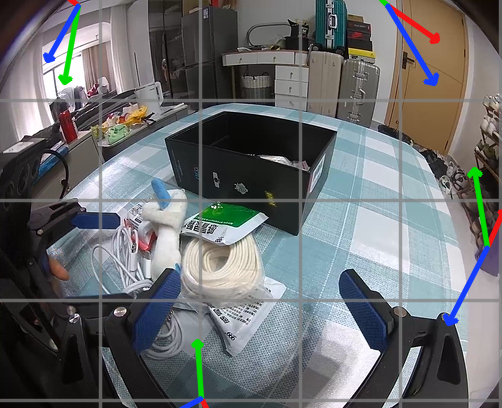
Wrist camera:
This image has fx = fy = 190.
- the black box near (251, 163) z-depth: 6.3 inches
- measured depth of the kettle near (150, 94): 33.0 inches
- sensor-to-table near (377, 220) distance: 8.1 inches
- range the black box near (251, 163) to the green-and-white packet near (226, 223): 2.2 inches
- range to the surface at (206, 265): 5.5 inches
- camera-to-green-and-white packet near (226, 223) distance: 6.3 inches
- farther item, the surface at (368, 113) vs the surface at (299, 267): the surface at (368, 113)
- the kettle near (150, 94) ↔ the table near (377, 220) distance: 49.5 inches
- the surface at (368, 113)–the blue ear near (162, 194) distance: 73.5 inches
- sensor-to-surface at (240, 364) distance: 4.3 inches
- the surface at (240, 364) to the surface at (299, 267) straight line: 3.9 inches
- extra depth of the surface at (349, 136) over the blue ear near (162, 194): 8.9 inches
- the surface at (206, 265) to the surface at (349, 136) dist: 16.5 inches
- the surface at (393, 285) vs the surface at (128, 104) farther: the surface at (128, 104)
